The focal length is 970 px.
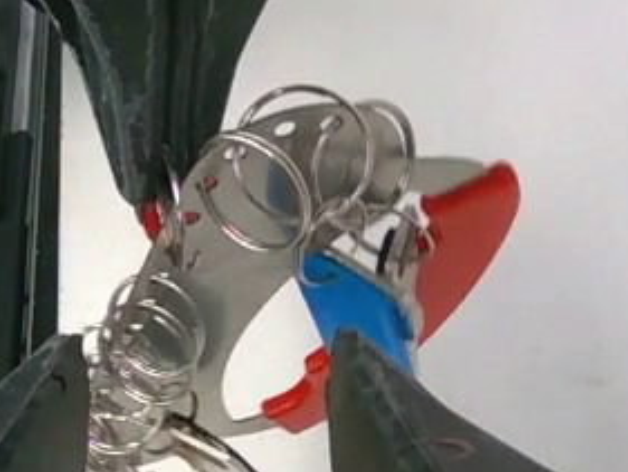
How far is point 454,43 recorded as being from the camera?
0.51 metres

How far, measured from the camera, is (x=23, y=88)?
570 millimetres

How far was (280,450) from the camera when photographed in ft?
1.31

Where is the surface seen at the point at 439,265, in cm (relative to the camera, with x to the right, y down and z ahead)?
(2.4, 0.6, 19.5)

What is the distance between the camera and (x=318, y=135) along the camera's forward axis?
172mm

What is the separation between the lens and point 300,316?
0.43 meters

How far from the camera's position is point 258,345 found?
0.43 meters

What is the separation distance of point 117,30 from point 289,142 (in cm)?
4.0

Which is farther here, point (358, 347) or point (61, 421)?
point (358, 347)

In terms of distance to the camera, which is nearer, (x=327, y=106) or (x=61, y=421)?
(x=61, y=421)

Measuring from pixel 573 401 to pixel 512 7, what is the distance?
0.740 feet

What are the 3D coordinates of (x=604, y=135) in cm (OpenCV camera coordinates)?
(13.2, -4.6, 45.9)

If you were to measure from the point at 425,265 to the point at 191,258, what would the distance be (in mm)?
48

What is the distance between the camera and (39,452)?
102 millimetres

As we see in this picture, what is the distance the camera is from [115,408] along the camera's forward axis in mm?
191

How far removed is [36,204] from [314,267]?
0.37 metres

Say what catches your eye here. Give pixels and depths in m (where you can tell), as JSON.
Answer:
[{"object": "hanging keyring", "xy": [273, 220]}, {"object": "blue-headed key", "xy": [358, 303], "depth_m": 0.180}, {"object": "small silver key", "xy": [224, 468]}]
